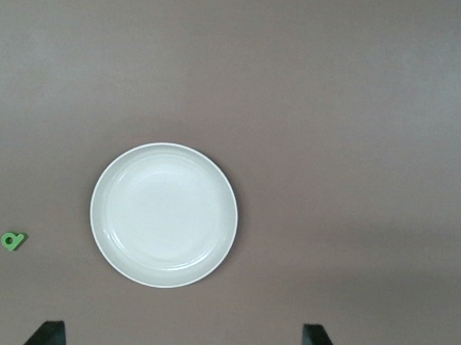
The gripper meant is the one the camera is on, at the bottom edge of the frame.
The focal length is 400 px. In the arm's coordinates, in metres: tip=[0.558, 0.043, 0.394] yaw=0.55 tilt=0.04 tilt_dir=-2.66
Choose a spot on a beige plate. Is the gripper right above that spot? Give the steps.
Beige plate: pixel (164, 214)
Going straight down, the gripper lands at: (214, 198)
Gap right in the image: about -0.069 m
Gap up in the image: about -0.023 m
Image right, in the arm's axes = (cos(yaw), sin(yaw)) = (cos(0.55), sin(0.55)) = (0.853, 0.523)
Image up, in the arm's axes = (-sin(yaw), cos(yaw)) = (-0.523, 0.853)
Move = gap right * image right + gap up * image up = -0.069 * (0.853, 0.523) + (-0.023) * (-0.523, 0.853) = (-0.047, -0.056) m
New position = tip + move = (0.558, 0.043) + (-0.047, -0.056) = (0.511, -0.013) m
Length of the move = sqrt((-0.047)^2 + (-0.056)^2) = 0.073 m
Lined up (within 0.02 m)? 0.073 >= 0.02, so no
